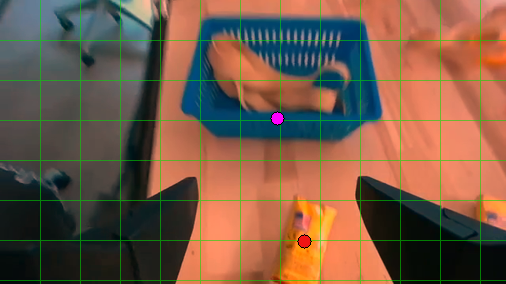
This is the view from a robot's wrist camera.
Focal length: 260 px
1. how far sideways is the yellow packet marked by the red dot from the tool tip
Right 0.022 m.
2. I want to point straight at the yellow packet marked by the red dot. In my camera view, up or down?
Down.
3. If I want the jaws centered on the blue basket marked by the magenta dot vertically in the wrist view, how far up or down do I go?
Up 0.004 m.
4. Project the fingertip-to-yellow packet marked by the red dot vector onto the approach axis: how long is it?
0.049 m.
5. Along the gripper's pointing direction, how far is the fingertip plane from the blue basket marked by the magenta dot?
0.092 m.
